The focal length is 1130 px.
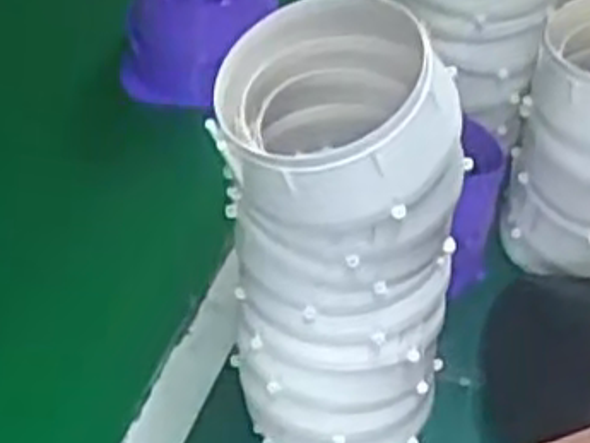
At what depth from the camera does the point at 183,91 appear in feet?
3.271

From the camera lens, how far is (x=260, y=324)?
2.138ft

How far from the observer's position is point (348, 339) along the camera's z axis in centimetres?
63.8

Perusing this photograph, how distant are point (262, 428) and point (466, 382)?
0.454 feet

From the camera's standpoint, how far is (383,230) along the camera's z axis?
0.571 meters

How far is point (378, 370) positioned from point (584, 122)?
203 mm

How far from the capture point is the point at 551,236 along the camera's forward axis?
2.531 feet

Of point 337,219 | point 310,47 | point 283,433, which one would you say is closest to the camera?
point 337,219

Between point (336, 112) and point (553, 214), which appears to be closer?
point (336, 112)

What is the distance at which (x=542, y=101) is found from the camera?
28.95 inches

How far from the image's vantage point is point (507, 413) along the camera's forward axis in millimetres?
714

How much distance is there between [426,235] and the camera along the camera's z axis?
1.964ft

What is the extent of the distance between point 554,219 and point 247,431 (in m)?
0.250

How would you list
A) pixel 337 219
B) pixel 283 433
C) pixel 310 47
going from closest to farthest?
pixel 337 219 → pixel 310 47 → pixel 283 433

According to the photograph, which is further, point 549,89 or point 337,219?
point 549,89

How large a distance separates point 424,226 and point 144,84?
45.0 centimetres

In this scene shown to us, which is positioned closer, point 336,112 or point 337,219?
point 337,219

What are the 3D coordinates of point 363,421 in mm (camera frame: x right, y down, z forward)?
(41, 120, 678)

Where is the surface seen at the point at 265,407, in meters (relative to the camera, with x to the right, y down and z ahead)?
(-0.018, 0.114, 0.691)

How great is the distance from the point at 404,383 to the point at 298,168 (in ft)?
0.638

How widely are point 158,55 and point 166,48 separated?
1.3 cm

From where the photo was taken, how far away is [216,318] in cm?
78.1

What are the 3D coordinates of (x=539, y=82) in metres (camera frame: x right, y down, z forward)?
(0.161, -0.091, 0.739)
